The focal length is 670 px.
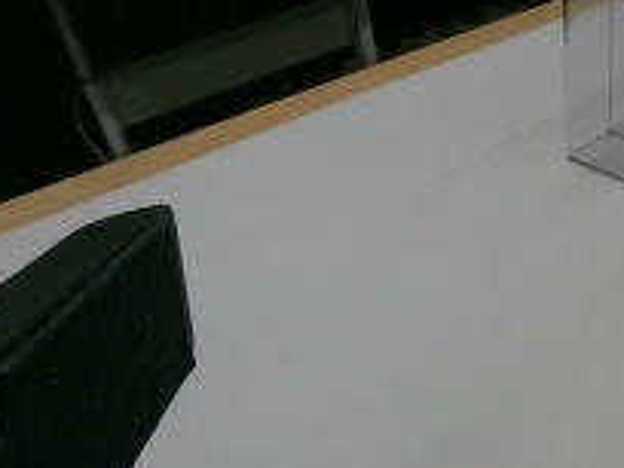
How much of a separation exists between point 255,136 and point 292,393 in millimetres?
308

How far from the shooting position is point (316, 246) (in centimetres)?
36.9

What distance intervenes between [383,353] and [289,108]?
0.349 m

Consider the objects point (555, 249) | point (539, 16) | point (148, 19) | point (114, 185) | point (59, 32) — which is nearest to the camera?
point (555, 249)

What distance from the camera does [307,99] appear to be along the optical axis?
0.603 metres

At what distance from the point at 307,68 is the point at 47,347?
7.697ft

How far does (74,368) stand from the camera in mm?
73

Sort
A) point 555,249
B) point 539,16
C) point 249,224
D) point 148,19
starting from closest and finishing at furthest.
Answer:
point 555,249 → point 249,224 → point 539,16 → point 148,19

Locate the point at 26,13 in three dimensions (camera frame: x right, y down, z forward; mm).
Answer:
(-689, -540, 1819)

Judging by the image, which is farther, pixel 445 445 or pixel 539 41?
pixel 539 41

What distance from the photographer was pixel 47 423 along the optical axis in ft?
0.229

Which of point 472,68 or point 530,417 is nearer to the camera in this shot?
point 530,417

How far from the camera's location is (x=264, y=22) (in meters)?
1.948

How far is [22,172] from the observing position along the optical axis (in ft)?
6.585

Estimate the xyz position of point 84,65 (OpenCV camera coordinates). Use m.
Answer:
(-0.533, -0.401, 1.742)

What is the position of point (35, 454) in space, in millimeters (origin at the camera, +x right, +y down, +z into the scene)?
(-26, 21, 68)

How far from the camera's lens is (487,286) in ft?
0.998

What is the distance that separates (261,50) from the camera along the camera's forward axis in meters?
1.957

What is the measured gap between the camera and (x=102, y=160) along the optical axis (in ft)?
6.564

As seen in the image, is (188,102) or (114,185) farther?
(188,102)

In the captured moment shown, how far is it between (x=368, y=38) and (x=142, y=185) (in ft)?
5.297

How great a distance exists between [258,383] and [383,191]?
6.29 inches

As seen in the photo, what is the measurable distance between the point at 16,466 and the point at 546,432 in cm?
20.2
